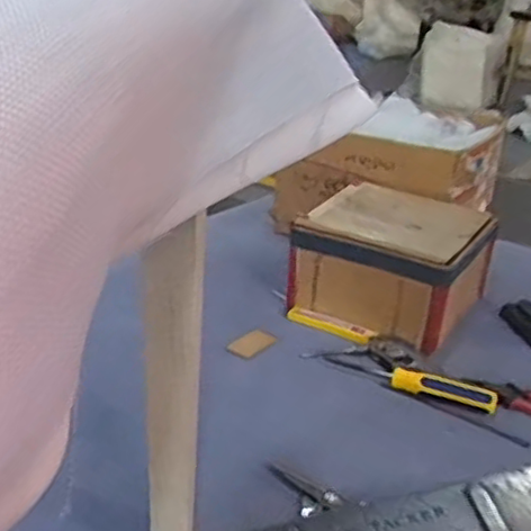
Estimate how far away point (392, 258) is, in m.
0.964
